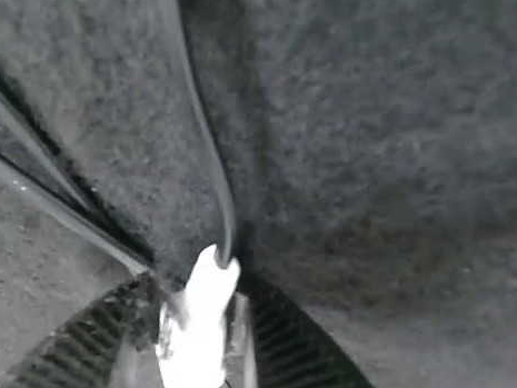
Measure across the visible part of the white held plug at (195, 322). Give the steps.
Real size ≈ 1.7 cm
Opposite edges: (160, 318), (227, 327)
Size in pixels = √((227 - 160)² + (327 - 318)²) = 68 px
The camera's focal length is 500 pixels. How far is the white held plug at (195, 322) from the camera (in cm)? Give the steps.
Depth = focal length · real size / size in pixels = 500 · 1.7 / 68 = 12.5 cm
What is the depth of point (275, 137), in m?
0.09
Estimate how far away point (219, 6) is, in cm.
7.5
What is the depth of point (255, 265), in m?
0.12
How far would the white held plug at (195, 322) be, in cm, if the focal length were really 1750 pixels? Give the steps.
Depth = focal length · real size / size in pixels = 1750 · 1.7 / 68 = 43.8 cm
